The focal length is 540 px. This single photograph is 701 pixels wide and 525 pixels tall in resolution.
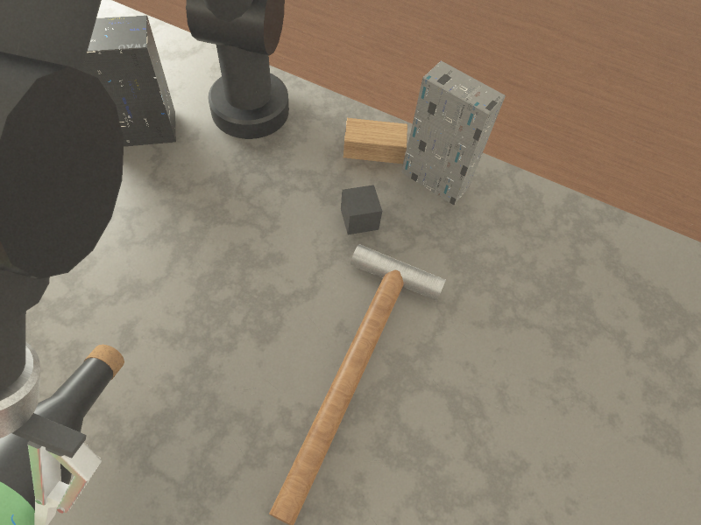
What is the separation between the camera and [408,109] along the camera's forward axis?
187.3 cm

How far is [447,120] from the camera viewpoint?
2.020 ft

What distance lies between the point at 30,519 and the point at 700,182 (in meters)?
2.02

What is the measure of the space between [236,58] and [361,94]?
4.264 ft

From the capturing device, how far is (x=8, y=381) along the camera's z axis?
28.9 cm

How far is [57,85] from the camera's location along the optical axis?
195mm

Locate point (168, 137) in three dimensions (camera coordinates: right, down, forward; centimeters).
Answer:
(-24.3, -16.7, 72.8)

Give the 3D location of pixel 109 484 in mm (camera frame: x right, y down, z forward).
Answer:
(-230, 212, 518)

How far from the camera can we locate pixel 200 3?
60.0cm

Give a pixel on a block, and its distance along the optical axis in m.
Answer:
[361, 209], 0.650 m

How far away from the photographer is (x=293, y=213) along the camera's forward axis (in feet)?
2.27

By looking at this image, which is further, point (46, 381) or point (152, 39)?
point (152, 39)

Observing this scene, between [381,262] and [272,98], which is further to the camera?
[272,98]

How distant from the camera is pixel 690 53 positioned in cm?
212.4

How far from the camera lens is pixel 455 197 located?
699mm

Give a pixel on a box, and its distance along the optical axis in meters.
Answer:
[132, 79], 0.638 meters

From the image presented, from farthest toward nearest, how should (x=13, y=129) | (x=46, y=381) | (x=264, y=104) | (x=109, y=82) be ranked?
(x=264, y=104), (x=109, y=82), (x=46, y=381), (x=13, y=129)

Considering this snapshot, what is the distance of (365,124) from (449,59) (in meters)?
1.45

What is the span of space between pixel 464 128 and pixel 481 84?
4.9 cm
